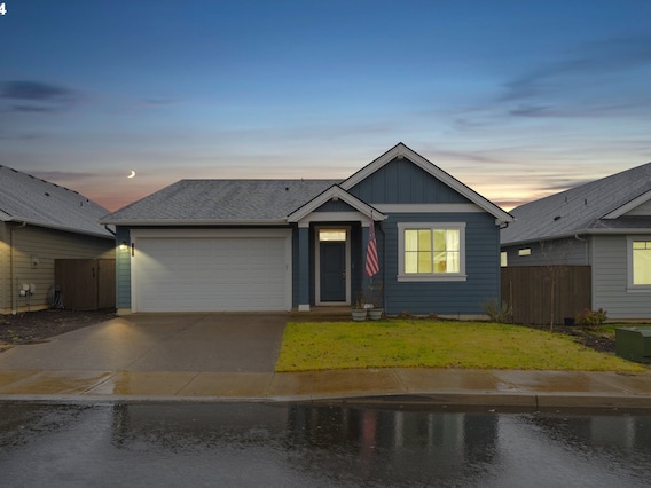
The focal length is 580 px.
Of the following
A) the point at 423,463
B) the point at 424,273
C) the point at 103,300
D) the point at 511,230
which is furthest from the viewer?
the point at 511,230

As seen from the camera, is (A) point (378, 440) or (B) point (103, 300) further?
(B) point (103, 300)

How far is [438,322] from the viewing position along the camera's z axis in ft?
57.2

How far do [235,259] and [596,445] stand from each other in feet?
47.5

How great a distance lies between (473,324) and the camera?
17.1m

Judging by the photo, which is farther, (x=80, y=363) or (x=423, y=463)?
(x=80, y=363)

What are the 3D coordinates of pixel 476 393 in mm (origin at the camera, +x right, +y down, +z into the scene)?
(2254, 2237, 8714)

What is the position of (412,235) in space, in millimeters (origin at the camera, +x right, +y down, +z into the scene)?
(2820, -281, 18976)

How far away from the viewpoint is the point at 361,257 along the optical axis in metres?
19.2

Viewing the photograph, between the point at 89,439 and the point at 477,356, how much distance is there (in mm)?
7724

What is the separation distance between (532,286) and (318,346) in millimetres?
9405

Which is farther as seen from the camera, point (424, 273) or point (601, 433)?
point (424, 273)

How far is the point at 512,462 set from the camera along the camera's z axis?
19.7 feet

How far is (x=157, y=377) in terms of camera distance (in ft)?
32.7

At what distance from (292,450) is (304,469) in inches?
23.0

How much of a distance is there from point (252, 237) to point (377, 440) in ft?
44.2

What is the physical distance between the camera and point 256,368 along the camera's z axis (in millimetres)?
10771

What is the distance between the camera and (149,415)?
7.76m

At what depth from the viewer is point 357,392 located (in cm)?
886

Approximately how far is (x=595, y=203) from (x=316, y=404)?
674 inches

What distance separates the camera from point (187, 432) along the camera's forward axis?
22.8ft

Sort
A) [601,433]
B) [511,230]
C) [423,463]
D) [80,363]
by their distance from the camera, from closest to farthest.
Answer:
[423,463] → [601,433] → [80,363] → [511,230]

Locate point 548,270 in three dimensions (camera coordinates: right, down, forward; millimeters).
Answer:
(7159, 865, 18729)
